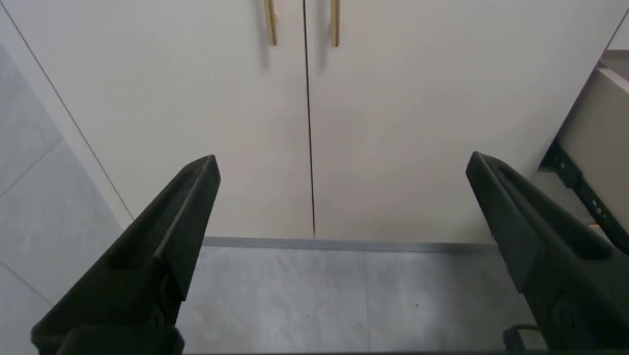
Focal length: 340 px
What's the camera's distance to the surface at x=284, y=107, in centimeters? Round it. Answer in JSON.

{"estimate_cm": 52}

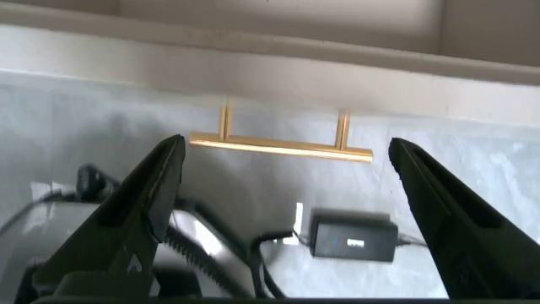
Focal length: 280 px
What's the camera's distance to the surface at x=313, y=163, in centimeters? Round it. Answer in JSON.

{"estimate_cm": 68}

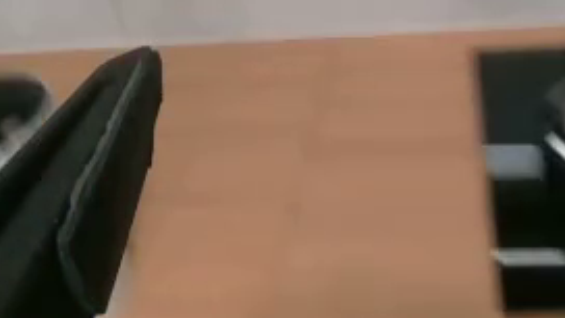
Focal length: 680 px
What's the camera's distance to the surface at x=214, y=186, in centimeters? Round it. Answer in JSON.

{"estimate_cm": 70}

